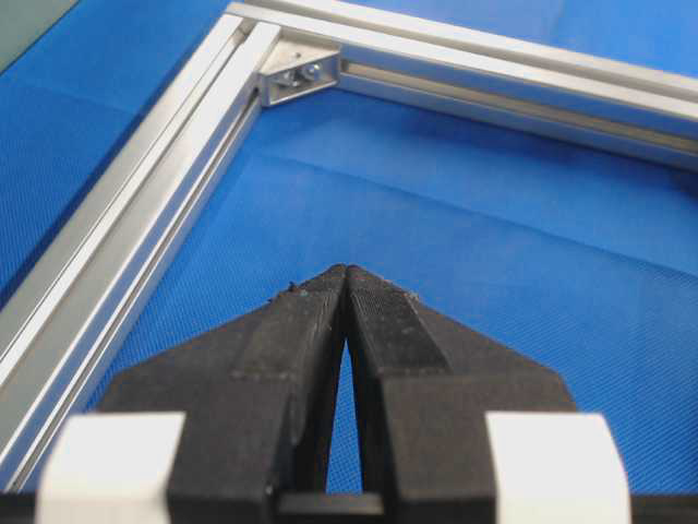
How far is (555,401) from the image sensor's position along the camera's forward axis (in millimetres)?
69

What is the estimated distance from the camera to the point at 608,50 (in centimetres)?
35.7

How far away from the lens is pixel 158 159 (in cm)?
26.5

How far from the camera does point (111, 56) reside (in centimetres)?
33.8

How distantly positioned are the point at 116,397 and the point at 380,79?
0.272 metres

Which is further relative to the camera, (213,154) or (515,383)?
(213,154)

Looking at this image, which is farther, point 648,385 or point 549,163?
point 549,163

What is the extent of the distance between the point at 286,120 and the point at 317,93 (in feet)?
0.080

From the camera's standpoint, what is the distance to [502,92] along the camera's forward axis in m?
0.309

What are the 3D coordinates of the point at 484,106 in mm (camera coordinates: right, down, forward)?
(66, -67, 310)

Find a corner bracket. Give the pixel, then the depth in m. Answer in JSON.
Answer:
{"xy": [298, 75], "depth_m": 0.315}

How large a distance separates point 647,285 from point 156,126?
7.87 inches

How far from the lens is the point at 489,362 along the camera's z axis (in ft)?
0.265

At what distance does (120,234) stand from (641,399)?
0.610 ft

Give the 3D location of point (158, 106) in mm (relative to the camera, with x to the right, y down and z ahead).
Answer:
(-72, -61, 282)

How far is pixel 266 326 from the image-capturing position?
0.316ft

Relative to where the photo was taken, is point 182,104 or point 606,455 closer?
point 606,455

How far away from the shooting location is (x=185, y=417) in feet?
0.223
